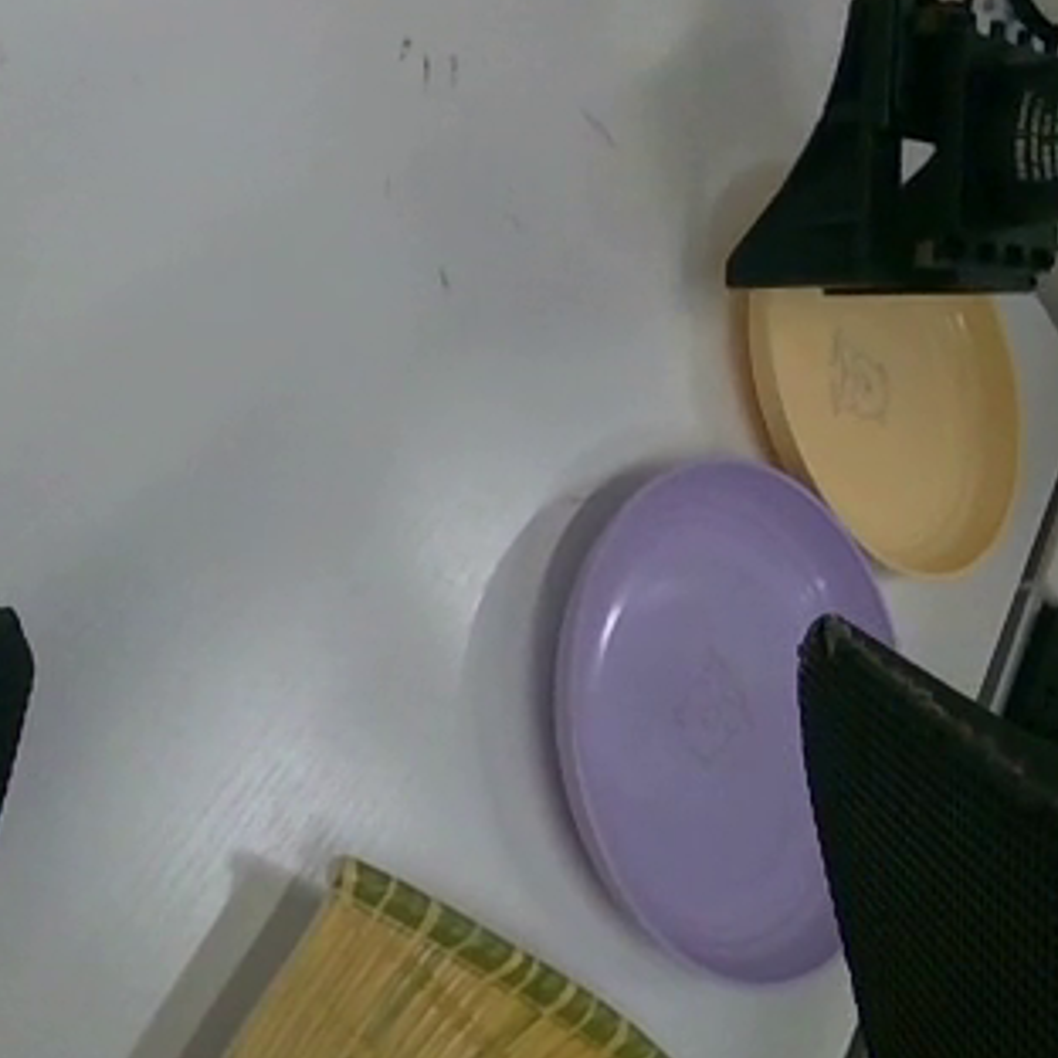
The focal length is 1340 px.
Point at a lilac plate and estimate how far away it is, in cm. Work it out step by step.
Location: (710, 574)
Edges: (672, 951), (755, 463)
Apparent size = sqrt((755 - 672)^2 + (951 - 463)^2) = 495 px
Physical size ≈ 19.2 cm
Distance from the camera = focal length * physical size / apparent size = 1340 * 19.2 / 495 = 52.0 cm
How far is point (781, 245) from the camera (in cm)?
50.4
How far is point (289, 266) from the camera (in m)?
0.44
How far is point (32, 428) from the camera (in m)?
0.37
